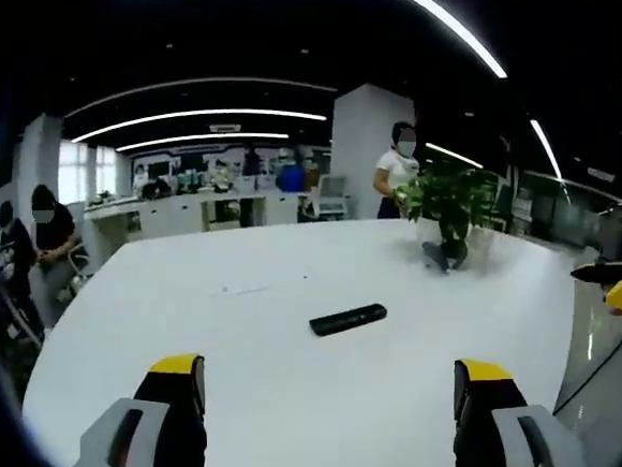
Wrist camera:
checking depth order, the surface at (376, 158) or the surface at (320, 145) nearer the camera?
the surface at (376, 158)
Point to a white table.
(245, 400)
The surface at (404, 166) is how far from the surface at (335, 166)? I need it in m.
2.00 m
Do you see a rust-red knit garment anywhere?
no
